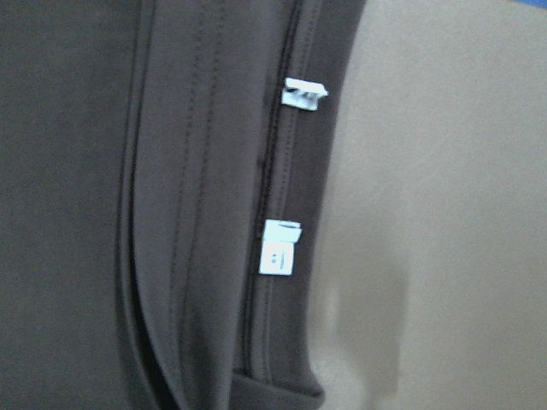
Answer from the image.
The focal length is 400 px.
- Depth of the surface at (177, 389) from the viewer, in millimetres? Roughly is fine. Format: JSON
- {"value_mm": 137}
- does the camera sit more than 300 mm from the surface at (391, 47)
Format: JSON
- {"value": false}
- Distance, the surface at (485, 110) to the surface at (391, 47), in millimetres? Roughly is fine. Format: JSON
- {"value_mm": 46}
- how far between the surface at (7, 338) and the surface at (177, 389)
Give it in millimetres. Roughly is fine. Format: JSON
- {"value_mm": 57}
